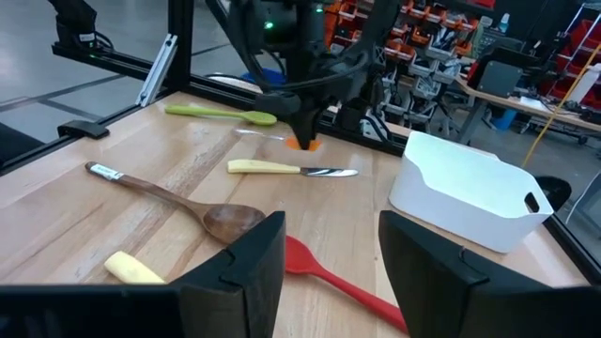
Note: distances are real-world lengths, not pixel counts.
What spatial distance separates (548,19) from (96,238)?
499.2cm

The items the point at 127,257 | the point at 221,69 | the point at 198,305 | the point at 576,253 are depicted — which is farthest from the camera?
the point at 221,69

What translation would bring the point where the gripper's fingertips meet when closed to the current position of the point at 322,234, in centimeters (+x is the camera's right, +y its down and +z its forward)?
(1.4, 5.8, 26.0)

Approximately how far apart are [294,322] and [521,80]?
2.645 m

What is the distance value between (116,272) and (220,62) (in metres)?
3.641

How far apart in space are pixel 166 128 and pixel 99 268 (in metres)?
0.281

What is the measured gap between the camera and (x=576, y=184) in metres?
2.939

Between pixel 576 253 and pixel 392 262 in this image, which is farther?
pixel 576 253

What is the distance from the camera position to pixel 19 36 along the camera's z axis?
2964mm

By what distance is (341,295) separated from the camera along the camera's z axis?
30.0cm

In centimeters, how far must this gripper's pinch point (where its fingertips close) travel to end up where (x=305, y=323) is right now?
19.6

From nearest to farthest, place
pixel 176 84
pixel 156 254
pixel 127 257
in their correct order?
pixel 127 257
pixel 156 254
pixel 176 84

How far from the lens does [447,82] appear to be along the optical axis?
1.963 meters

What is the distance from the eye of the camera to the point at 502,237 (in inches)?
15.50

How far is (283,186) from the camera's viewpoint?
0.433m

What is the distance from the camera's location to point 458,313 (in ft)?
0.200

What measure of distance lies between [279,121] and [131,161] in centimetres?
29.6

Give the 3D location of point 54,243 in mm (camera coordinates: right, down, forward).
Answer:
(-225, 66, 274)

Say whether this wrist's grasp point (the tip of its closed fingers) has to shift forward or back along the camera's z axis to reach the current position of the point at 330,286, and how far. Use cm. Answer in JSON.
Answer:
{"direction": "forward", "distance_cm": 19.7}

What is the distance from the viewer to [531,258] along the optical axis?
424 millimetres

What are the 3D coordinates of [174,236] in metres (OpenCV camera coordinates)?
(-0.133, 0.068, 0.314)

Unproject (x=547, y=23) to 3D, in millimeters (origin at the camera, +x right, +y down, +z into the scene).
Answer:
(2965, -1784, 3659)

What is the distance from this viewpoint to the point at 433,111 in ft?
7.064

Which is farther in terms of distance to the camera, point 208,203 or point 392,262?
point 208,203

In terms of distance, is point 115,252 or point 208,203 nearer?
point 115,252

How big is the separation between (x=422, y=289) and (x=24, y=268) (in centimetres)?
31.7

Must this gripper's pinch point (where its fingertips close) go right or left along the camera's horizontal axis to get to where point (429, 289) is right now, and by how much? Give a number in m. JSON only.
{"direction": "right", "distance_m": 0.020}
